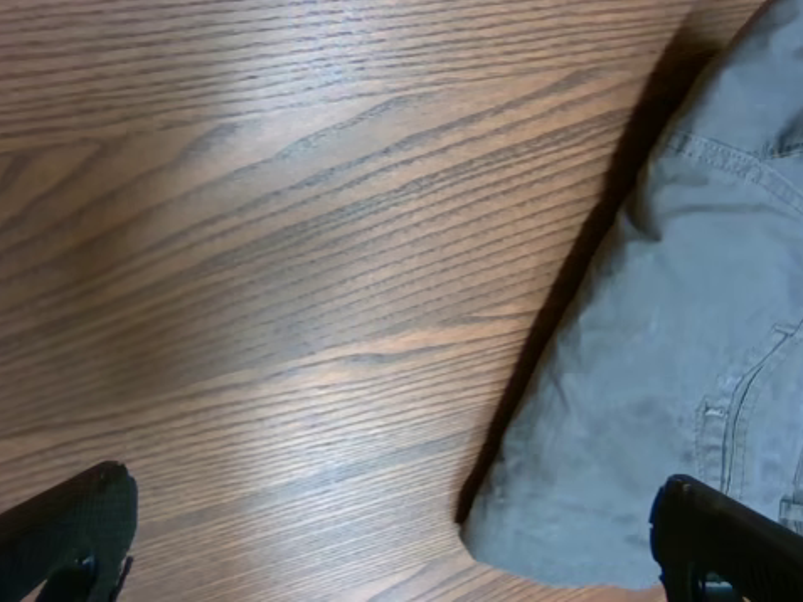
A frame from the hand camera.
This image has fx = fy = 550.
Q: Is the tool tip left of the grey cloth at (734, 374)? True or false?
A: true
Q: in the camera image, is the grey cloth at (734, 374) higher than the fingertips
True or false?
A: True.
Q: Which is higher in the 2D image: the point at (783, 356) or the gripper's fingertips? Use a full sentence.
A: In the 2D image, the point at (783, 356) appears higher than the gripper's fingertips.
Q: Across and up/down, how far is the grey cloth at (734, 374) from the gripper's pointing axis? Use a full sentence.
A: In gripper coordinates, pointing the fingers straight at the grey cloth at (734, 374) calls for a shift of 216 mm right and 124 mm down.
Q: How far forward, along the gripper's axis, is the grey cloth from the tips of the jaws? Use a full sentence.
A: Only counting the approach direction, the grey cloth is forward of the fingertip plane by 222 mm.
